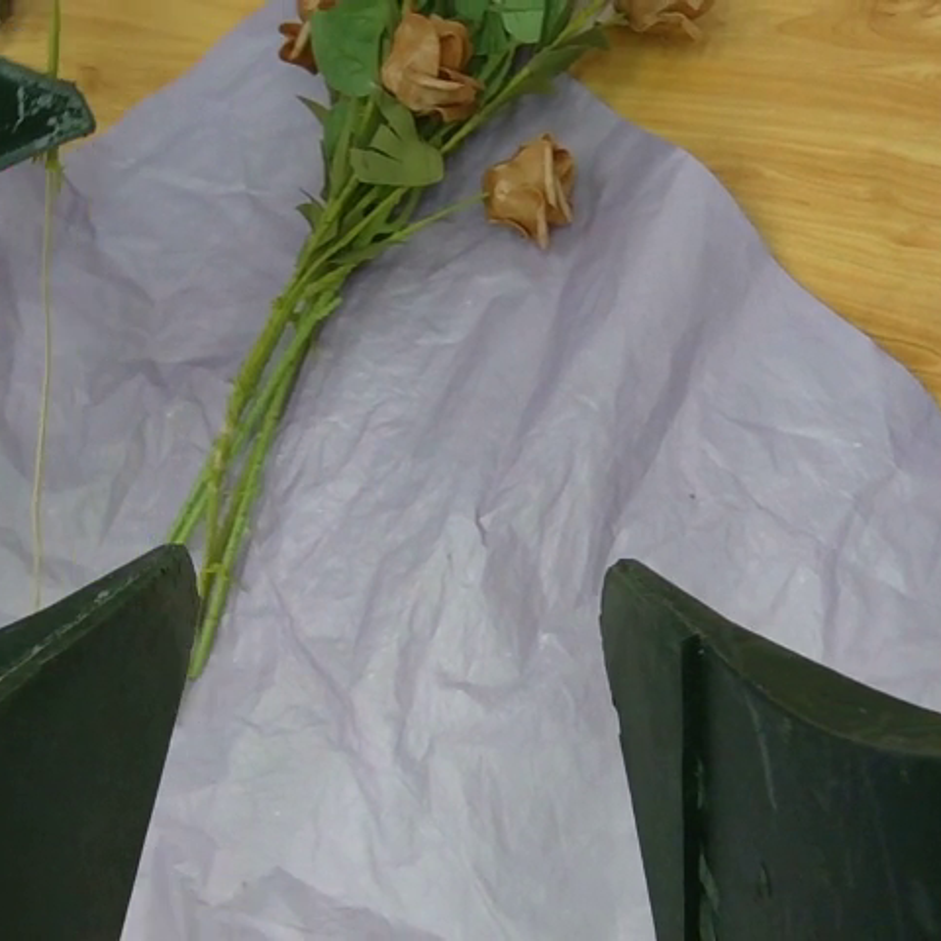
For this frame, decide whether the end effector is aligned with the leafy peach rose branch at pixel (422, 63) to within 0.01 m. (Y/N) N.
How far does the arm still need to advance before the fingertips are even with the lilac paper sheet at pixel (591, 402)? Round it. Use a full sentence. Moving straight along its axis, the tool tip reaches the level of the lilac paper sheet at pixel (591, 402) after 0.17 m.
Left or right of the gripper: the lilac paper sheet at pixel (591, 402)? Use a full sentence. Relative to the end effector, the lilac paper sheet at pixel (591, 402) falls on the right.
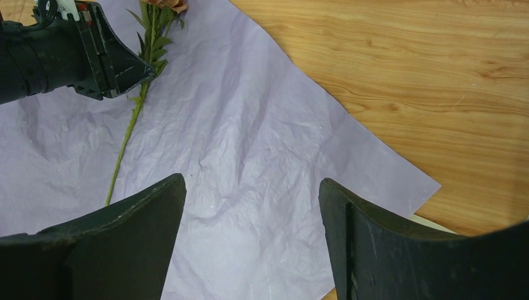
How far does the arm still need to advance before the fingertips are even with the lilac paper sheet at pixel (243, 127)? Round it. Use a full sentence. Moving straight along its axis, the tool tip reaches the level of the lilac paper sheet at pixel (243, 127) after 0.15 m.
Left or right of the gripper: the lilac paper sheet at pixel (243, 127)? Use a full sentence. Relative to the end effector, the lilac paper sheet at pixel (243, 127) falls on the left.
